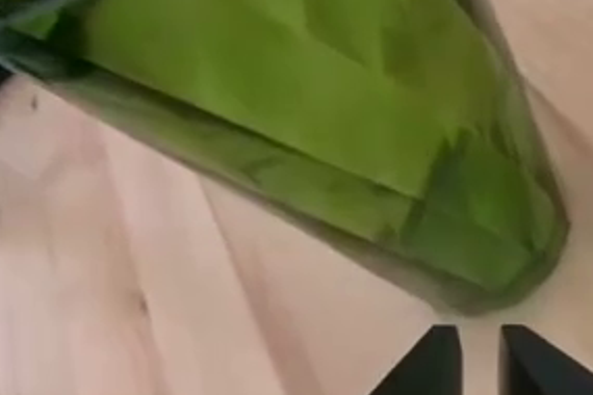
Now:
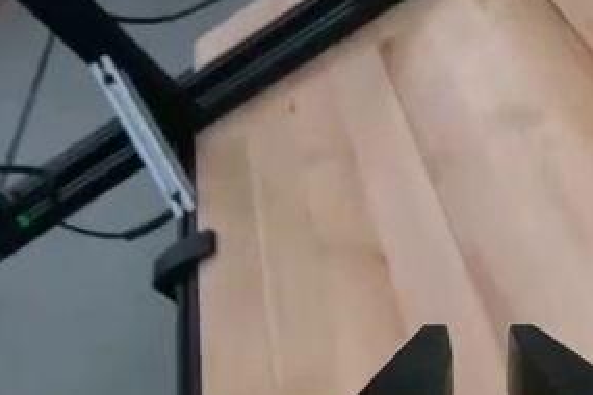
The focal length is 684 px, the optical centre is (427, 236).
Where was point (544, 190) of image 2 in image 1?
hidden
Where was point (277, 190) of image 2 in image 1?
[15, 220]
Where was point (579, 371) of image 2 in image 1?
on the gripper
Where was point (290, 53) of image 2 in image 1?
hidden
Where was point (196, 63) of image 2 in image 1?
out of view
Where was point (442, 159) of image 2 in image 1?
hidden
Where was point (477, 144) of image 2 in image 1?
hidden
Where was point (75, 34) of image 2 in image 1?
out of view
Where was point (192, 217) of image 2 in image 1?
out of view
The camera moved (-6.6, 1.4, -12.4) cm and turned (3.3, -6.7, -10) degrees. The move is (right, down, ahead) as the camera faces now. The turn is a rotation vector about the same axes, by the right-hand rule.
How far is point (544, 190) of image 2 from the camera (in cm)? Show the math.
Match in image 1: hidden, so can't triangulate
Depth: about 40.3 cm
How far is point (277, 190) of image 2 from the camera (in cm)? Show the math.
Match in image 1: (15, 220)
Lens distortion: small
With the camera's turn undone = (15, 220) rotated by (-3.3, 6.7, 10) degrees = (123, 199)
Disparity in x = 123 - 277 = -154 px
Pixels from centre = 123 - 427 = -304 px
Depth = (focal length * move right - pixels from centre * move ahead) / disparity = (684 * (-6.6) - (-304) * (-12.4)) / (-154) = (-4514.4 - 3769.6) / (-154) = -8284 / (-154) = 53.8 cm
